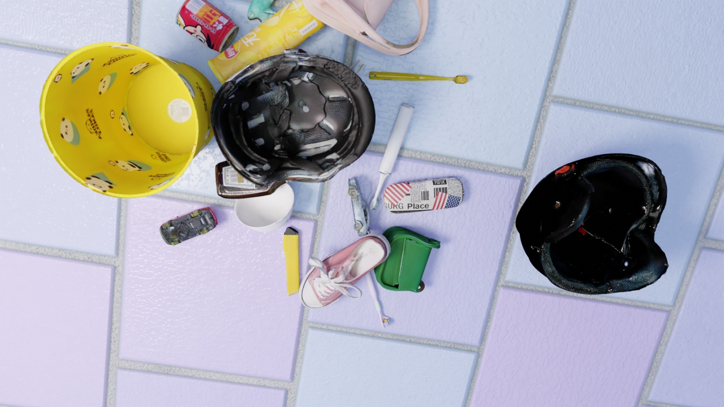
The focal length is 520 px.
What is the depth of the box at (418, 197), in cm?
104.4
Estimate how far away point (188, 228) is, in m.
1.020
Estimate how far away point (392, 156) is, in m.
1.013
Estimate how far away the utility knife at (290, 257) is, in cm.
108.4
